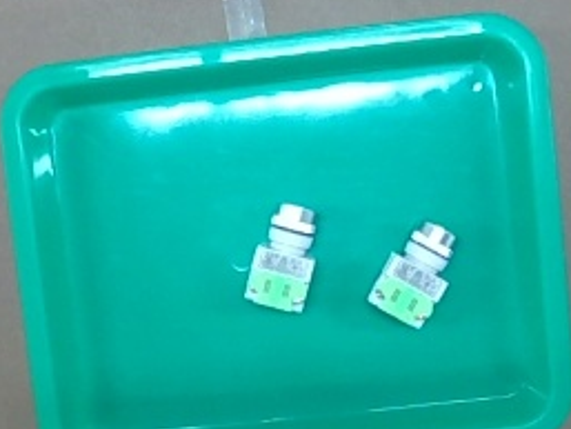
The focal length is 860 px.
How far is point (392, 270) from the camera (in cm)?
52.0
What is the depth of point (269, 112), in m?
0.545
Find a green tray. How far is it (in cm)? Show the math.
Position in the image: (125, 412)
Edge pixels: (19, 283), (560, 224)
Apparent span = √((560 − 19)² + (283 − 224)²) = 544 px
Physical span ≈ 33.1 cm
Distance from the camera = focal length × physical span ÷ apparent span = 860 × 33.1 ÷ 544 = 52.3 cm
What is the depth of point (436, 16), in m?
0.539
